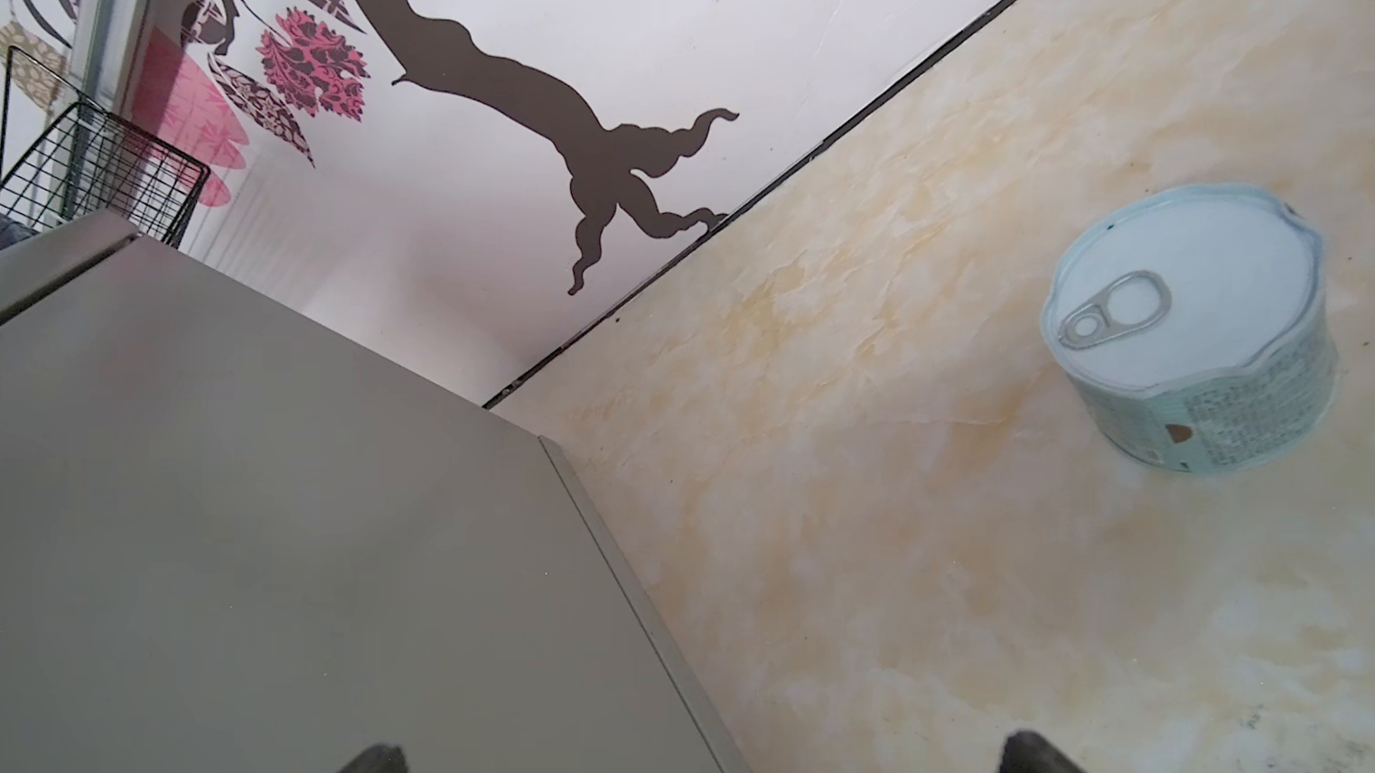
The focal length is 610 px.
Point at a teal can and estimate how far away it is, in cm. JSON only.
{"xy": [1192, 349], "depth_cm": 18.7}
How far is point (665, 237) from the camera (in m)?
0.606
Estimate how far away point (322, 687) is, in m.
0.190
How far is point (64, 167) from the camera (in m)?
0.543
